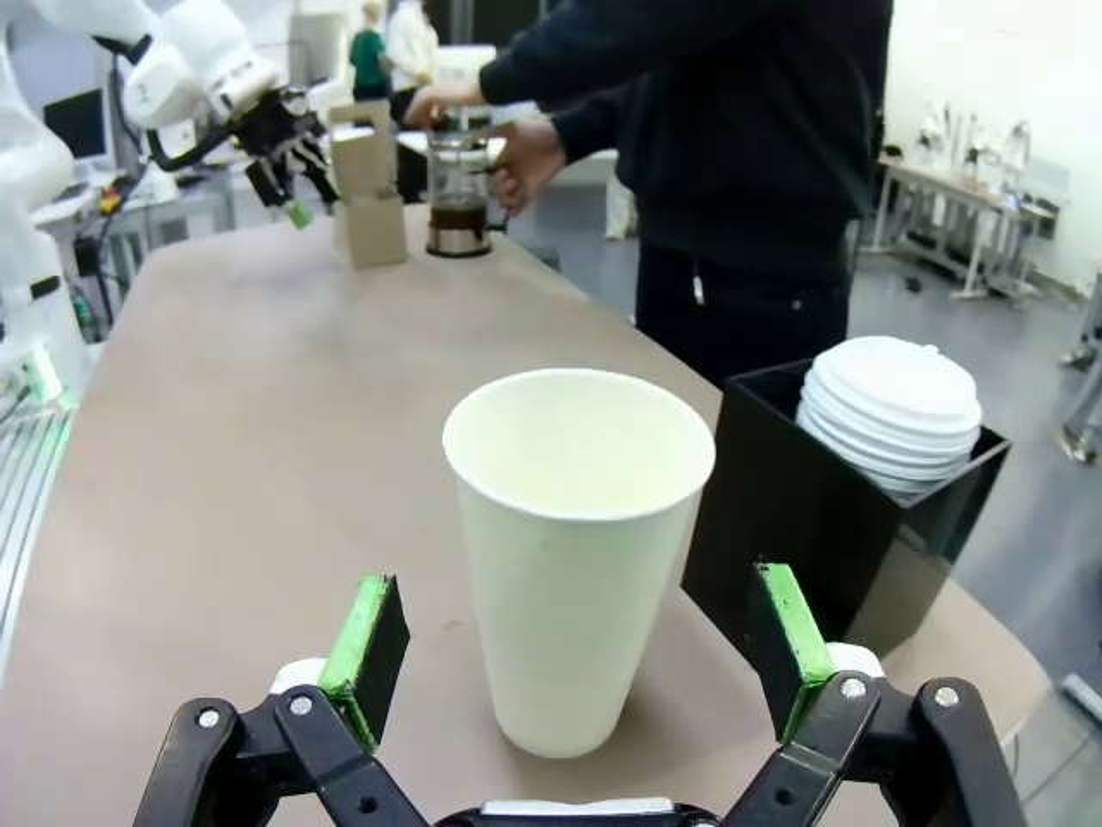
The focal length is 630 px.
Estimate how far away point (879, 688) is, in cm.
8.9
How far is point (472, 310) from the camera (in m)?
0.712
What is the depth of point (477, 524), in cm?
19.4
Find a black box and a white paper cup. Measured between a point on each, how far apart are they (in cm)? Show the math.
Black box: at (870, 552), depth ≈ 23.0 cm
White paper cup: at (582, 466), depth ≈ 25.6 cm
Gap in the image plane ≈ 12.2 cm
Depth gap = 25.6 − 23.0 = 2.6 cm
Distance = √(gap in the image plane² + depth gap²) = √(12.2² + 2.6²) = 12.5 cm
